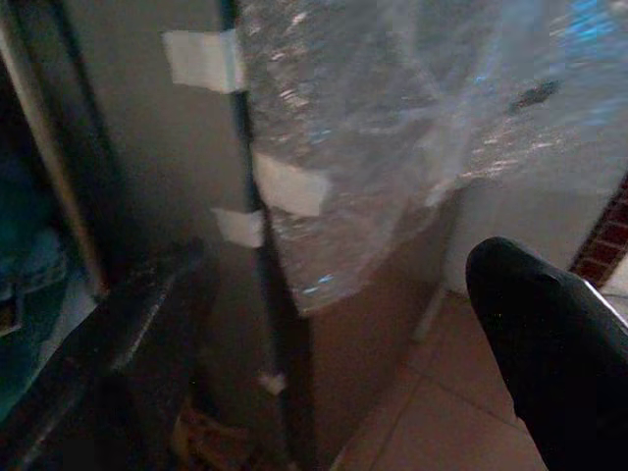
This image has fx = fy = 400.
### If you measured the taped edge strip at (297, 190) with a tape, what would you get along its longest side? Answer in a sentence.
The length of the taped edge strip at (297, 190) is about 53 mm.

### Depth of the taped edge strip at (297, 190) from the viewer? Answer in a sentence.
The taped edge strip at (297, 190) has a depth from the camera of 272 mm.

